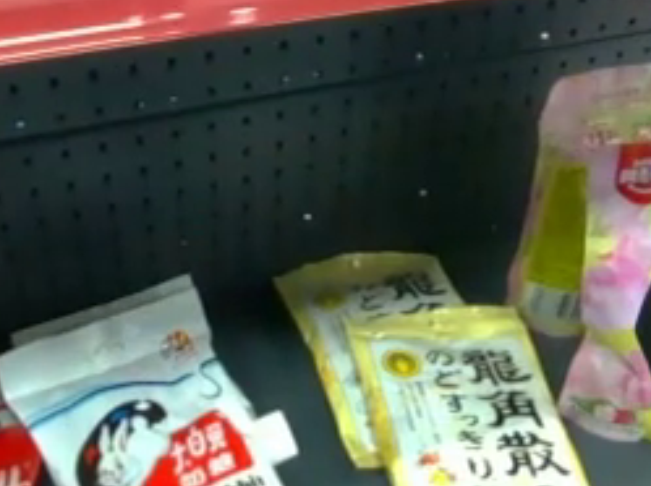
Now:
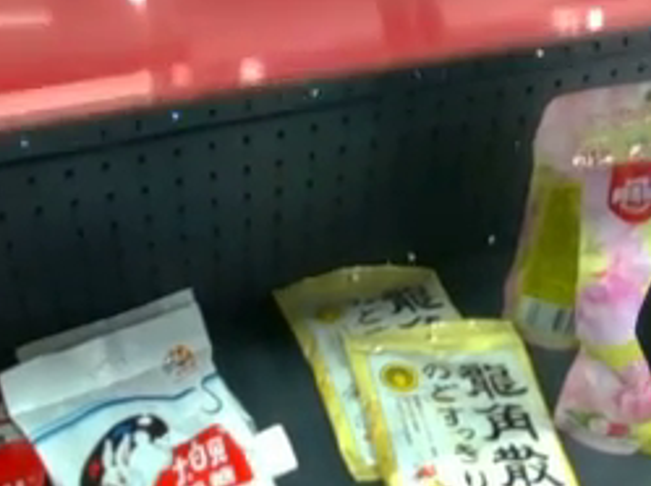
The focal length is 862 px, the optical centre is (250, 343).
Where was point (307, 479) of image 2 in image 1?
[307, 465]
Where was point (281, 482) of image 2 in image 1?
[280, 468]
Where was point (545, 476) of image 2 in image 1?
[549, 464]
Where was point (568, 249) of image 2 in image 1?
[574, 232]
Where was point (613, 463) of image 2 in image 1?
[618, 450]
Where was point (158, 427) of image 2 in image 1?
[156, 412]
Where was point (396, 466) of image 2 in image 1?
[398, 453]
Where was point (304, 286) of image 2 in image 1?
[304, 271]
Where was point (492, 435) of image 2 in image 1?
[496, 421]
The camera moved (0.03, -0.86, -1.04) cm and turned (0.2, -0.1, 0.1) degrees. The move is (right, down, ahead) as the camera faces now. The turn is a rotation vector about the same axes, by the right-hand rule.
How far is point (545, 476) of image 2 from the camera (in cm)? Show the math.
In image 1: (549, 464)
Lens distortion: small
Corrected for the turn = (549, 464) rotated by (-0.2, 0.1, -0.1) degrees = (551, 467)
Shift in y = 467 - 476 = -9 px, too small to triangulate
Depth ≈ 56.0 cm
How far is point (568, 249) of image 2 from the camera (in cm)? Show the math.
In image 1: (574, 232)
Lens distortion: small
Corrected for the turn = (574, 232) rotated by (-0.2, 0.1, -0.1) degrees = (575, 234)
Shift in y = 234 - 249 = -15 px
Pixels from centre = 234 - 343 = -109 px
Depth = (focal length · move down - pixels from centre · move ahead) / shift = (862 · (-0.86) - (-109) · (-1.04)) / (-15) = (-741.32 - 113.36) / (-15) = -854.68 / (-15) = 57.0 cm
